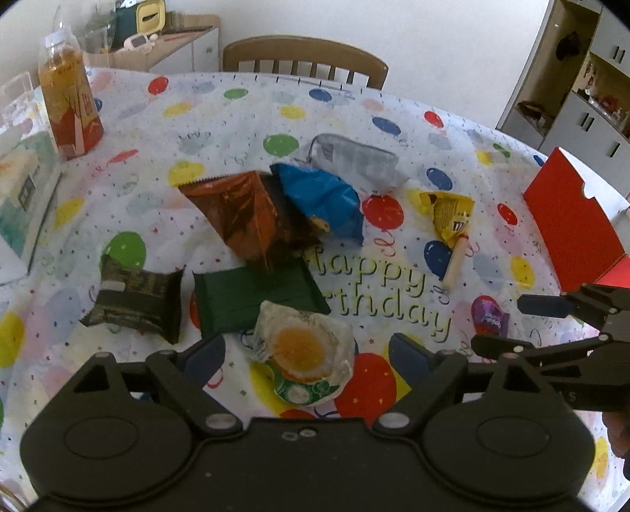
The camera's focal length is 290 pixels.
Which of the surface at <353, 37> and the orange bag located at <236, 213> is the camera farther from? Answer: The surface at <353, 37>.
Where in the image do you see a silver pouch, and how far from the camera (in inches)? Answer: <354, 162>, 11 in
Could you check which is nearer to the camera, the surface at <498, 369> or the surface at <553, 225>? Answer: The surface at <498, 369>.
Point to the blue bag, then give the depth in inches. Answer: <319, 197>, 8 in
Which is closest to the camera between the surface at <94, 188> and the surface at <291, 325>? Answer: The surface at <291, 325>.
